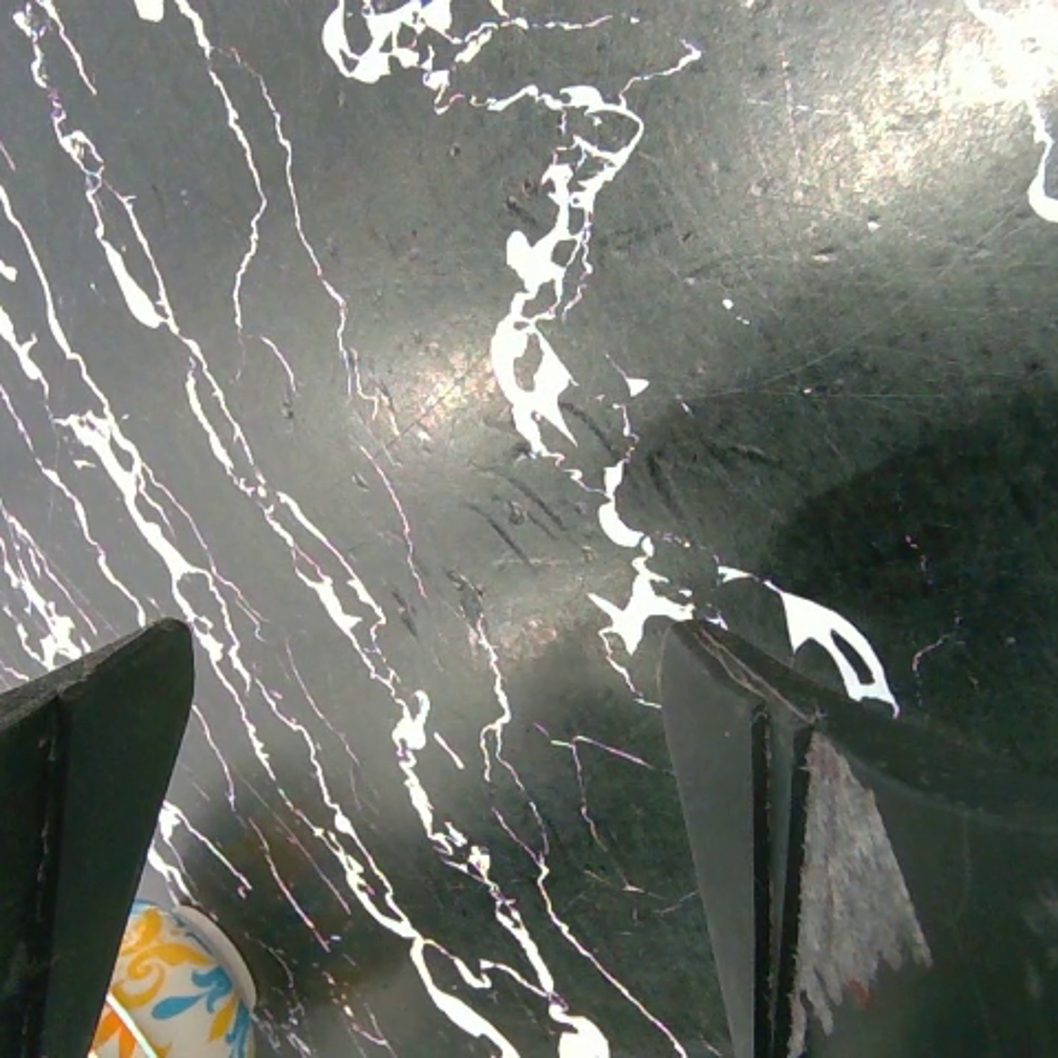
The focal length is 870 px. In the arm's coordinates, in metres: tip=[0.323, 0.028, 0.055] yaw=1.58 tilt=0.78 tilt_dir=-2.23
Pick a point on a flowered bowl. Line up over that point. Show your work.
Flowered bowl: at (179, 1001)
Spot straight below the gripper: (555, 551)
Gap right in the picture ≈ -0.121 m
Gap up in the picture ≈ -0.200 m
Picture right, in the arm's axes = (cos(yaw), sin(yaw)) = (cos(1.58), sin(1.58)) = (-0.009, 1.000)
Picture up, in the arm's axes = (-sin(yaw), cos(yaw)) = (-1.000, -0.009)
Move = gap right × picture right + gap up × picture up = -0.121 × (-0.009, 1.000) + (-0.200) × (-1.000, -0.009) = (0.201, -0.119) m
Target = tip + move = (0.323, 0.028) + (0.201, -0.119) = (0.524, -0.091) m
Distance to move = √(0.201² + (-0.119)²) = 0.234 m
Lined up to begin with (within 0.02 m)? 0.234 ≥ 0.02, so no
